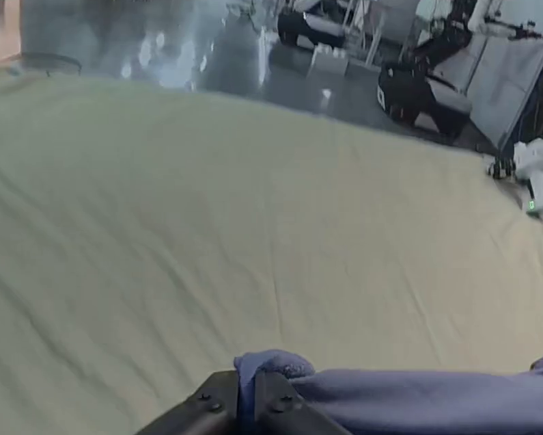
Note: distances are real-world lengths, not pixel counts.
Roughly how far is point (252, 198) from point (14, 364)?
0.423m

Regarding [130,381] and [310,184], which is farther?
[310,184]

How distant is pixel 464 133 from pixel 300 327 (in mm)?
3001

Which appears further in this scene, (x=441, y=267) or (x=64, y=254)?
(x=441, y=267)

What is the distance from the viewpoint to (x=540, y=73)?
221.9 cm

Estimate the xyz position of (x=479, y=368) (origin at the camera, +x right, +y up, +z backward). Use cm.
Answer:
(28.0, -20.2, -45.0)

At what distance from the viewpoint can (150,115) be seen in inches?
30.16

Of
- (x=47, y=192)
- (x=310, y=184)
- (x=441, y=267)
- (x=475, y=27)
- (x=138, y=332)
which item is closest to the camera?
(x=138, y=332)

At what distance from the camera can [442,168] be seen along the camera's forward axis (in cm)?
93.9

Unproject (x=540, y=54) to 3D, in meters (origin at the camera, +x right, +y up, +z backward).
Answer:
(1.949, 1.156, -2.198)

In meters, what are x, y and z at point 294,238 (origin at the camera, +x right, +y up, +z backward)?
(0.033, -0.031, -0.567)

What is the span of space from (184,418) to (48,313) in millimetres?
360

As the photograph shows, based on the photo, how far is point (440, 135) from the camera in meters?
2.640

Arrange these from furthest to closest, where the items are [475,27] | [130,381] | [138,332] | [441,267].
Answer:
[475,27]
[441,267]
[138,332]
[130,381]

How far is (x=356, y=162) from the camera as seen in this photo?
0.830m

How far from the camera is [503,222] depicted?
0.795 m

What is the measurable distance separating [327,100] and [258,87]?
0.500 m

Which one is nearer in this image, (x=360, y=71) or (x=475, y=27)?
(x=475, y=27)

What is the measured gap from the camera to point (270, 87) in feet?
8.597

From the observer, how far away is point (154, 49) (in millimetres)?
2826

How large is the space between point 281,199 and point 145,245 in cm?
24.8

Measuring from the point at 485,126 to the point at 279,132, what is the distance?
9.025 ft

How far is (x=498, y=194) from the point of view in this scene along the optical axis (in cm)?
91.8
